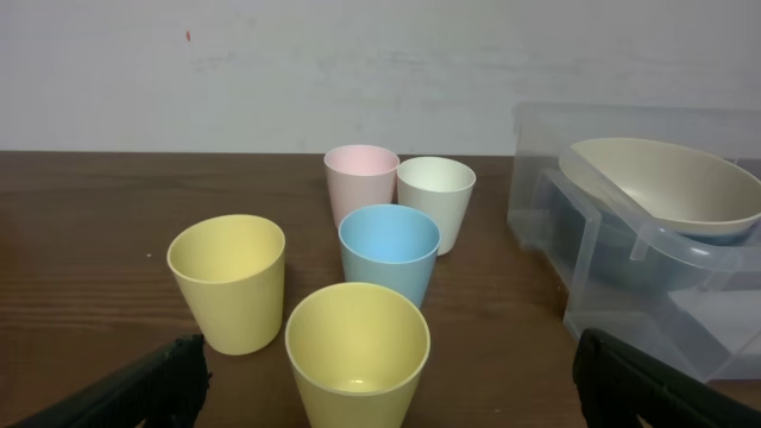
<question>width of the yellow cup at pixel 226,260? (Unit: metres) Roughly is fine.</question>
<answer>0.07 m</answer>
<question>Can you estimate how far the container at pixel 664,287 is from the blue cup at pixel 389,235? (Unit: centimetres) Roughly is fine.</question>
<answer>19 cm</answer>
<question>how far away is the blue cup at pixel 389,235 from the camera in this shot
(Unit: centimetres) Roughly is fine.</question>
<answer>32 cm</answer>
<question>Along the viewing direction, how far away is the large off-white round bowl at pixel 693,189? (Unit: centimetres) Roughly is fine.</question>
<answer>40 cm</answer>
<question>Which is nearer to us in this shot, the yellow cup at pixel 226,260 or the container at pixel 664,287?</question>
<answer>the container</answer>
